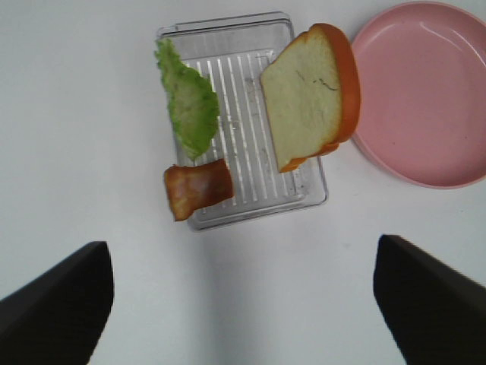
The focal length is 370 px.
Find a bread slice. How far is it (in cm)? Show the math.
Pixel: (311, 83)
Edge pixels: (300, 34), (324, 154)
Size in pixels = √((324 − 300)² + (154 − 34)²) = 122 px
Actual size ≈ 10.4 cm
Depth = focal length × actual size / size in pixels = 370 × 10.4 / 122 = 31.5 cm
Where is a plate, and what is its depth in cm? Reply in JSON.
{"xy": [421, 52], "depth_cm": 44.0}
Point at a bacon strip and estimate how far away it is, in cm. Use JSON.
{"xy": [200, 186], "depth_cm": 37.8}
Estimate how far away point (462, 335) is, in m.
0.078
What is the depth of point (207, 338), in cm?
36.0
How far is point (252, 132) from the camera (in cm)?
40.1
